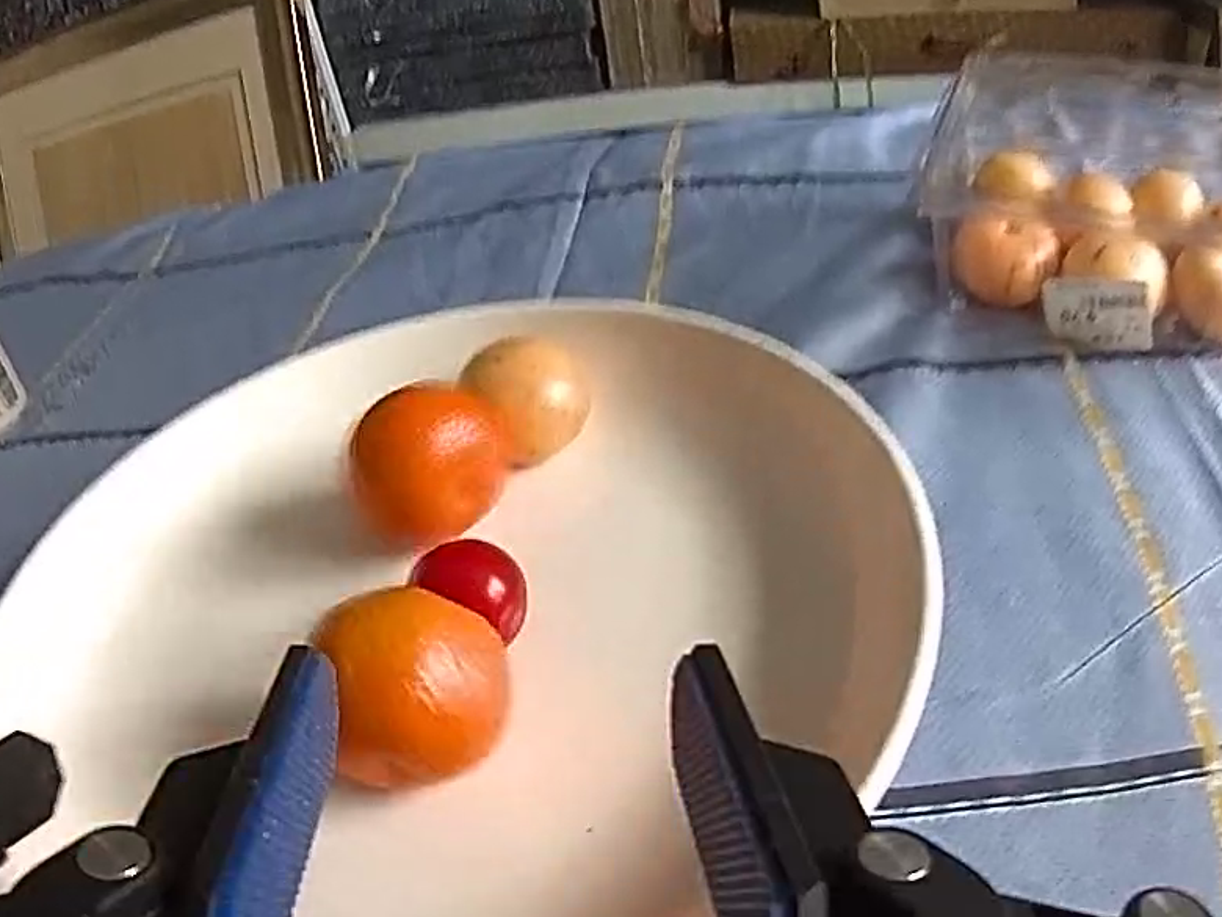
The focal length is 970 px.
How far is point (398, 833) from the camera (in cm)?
20.9
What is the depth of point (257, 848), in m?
0.083
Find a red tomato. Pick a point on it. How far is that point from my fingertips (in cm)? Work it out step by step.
Where the fingertips would meet: at (507, 700), depth ≈ 12.9 cm
Red tomato: at (475, 574), depth ≈ 23.5 cm
Forward = object depth − fingertip depth = 23.5 − 12.9 = 10.6 cm
Right of the fingertips ≈ -0.7 cm
Down from the fingertips ≈ -0.2 cm
Distance = √(forward² + right² + down²) = √(10.6² + (-0.7)² + (-0.2)²) = 10.6 cm
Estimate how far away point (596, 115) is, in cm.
126.4
